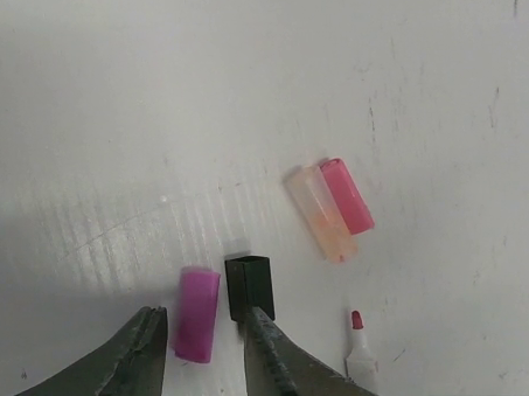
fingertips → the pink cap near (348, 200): 7 centimeters
